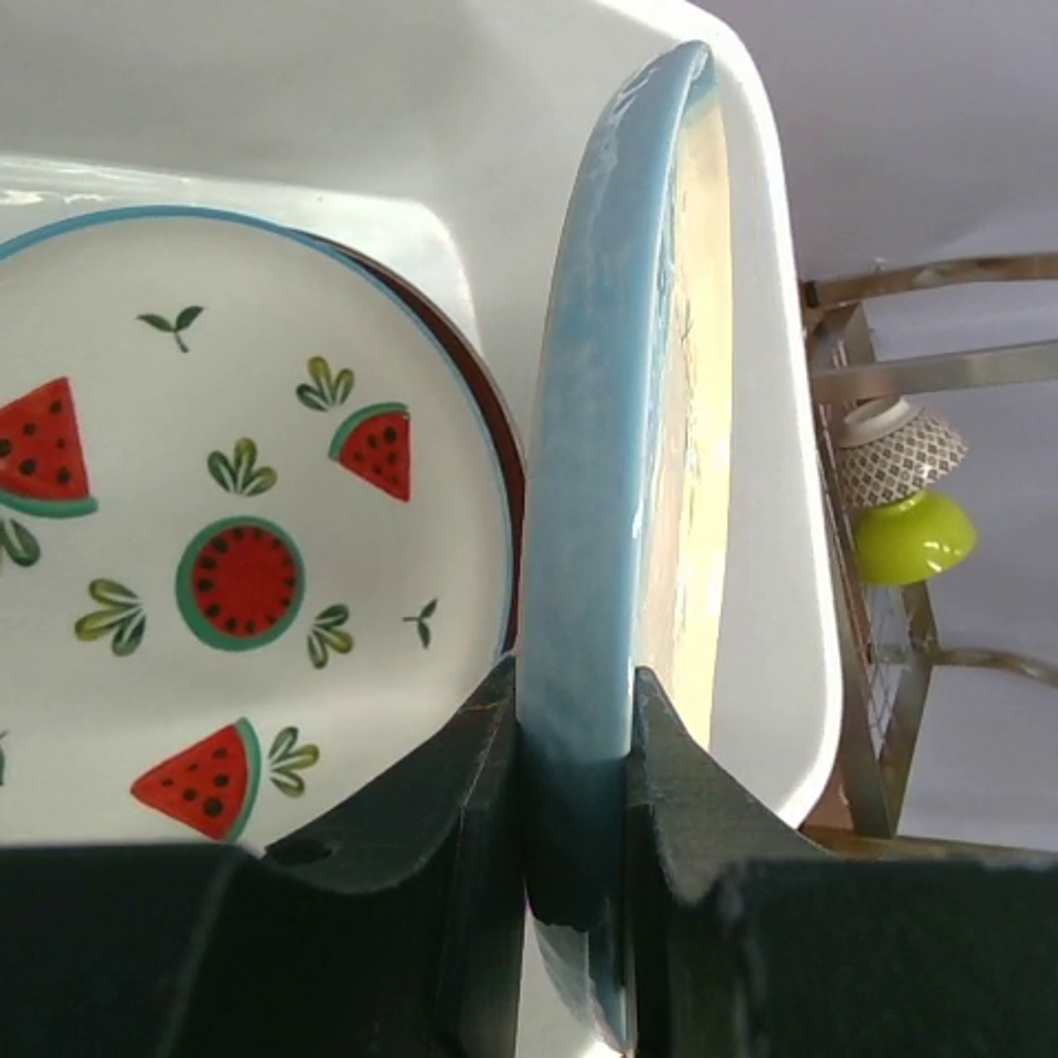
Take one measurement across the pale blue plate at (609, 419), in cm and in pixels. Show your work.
True span: about 13.8 cm
Edges: (552, 974), (678, 46)
Span in pixels = sqrt((678 - 552)^2 + (974 - 46)^2) = 937 px
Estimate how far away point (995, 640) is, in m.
0.866
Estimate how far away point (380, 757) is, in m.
0.298
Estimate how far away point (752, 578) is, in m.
0.348
